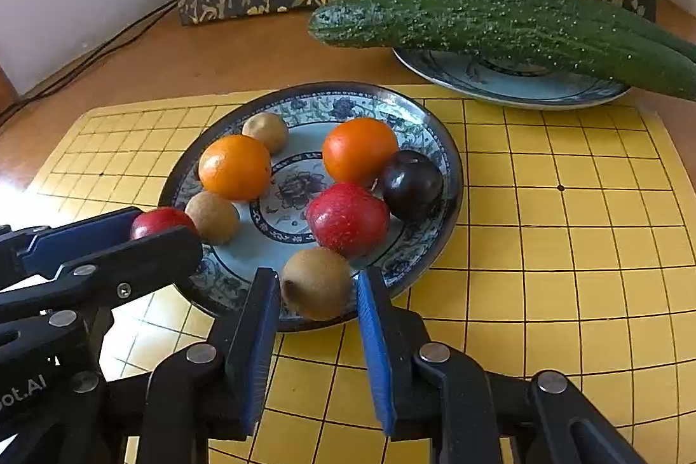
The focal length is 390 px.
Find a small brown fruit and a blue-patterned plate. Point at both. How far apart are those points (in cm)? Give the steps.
Small brown fruit: at (318, 274), depth ≈ 12.0 cm
Blue-patterned plate: at (515, 85), depth ≈ 21.2 cm
Offset in the image plane ≈ 14.6 cm
Depth offset = 21.2 - 12.0 = 9.2 cm
Distance = √(offset in the image plane² + depth offset²) = √(14.6² + 9.2²) = 17.3 cm
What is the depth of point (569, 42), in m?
0.167
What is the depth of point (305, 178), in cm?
19.8
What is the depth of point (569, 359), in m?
0.115
